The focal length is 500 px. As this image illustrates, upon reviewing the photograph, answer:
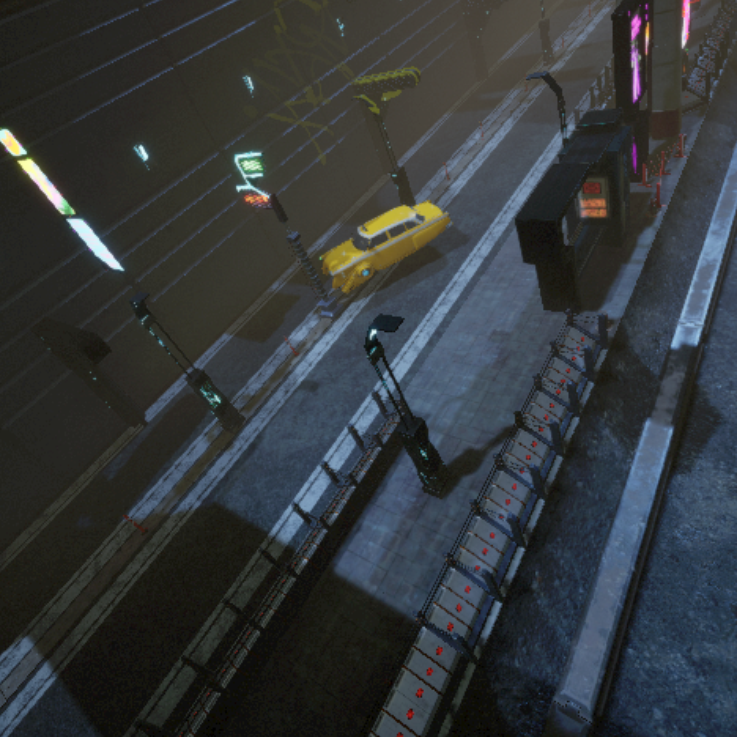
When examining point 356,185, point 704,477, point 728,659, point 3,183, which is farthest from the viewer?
point 356,185

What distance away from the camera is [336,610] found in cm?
1151

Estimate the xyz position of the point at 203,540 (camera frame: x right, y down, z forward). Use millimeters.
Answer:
(-4414, 4585, 14168)

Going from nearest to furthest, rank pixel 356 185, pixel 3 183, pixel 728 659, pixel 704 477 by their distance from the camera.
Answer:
pixel 728 659 < pixel 704 477 < pixel 3 183 < pixel 356 185

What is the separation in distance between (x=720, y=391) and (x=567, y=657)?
25.7 feet

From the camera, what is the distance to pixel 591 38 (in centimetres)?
3077

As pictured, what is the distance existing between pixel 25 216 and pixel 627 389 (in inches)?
715

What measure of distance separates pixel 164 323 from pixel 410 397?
1045cm

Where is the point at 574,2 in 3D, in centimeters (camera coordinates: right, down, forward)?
(1655, -2949, 3784)

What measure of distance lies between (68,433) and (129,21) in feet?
45.4

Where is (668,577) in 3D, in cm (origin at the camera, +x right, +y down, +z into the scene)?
(620, 425, 1053)

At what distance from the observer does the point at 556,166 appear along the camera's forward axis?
13.8 m

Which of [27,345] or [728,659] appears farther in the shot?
[27,345]

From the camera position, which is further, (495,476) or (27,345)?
(27,345)

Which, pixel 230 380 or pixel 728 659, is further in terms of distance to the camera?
pixel 230 380

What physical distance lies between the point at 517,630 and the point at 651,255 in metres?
12.0

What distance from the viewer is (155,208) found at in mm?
17921

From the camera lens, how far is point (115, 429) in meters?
18.9

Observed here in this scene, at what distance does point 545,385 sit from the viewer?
12.3 meters

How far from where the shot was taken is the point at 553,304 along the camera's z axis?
595 inches

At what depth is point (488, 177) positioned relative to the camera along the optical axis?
22.7m

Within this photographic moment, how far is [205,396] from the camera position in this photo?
632 inches

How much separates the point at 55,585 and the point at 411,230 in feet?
51.6
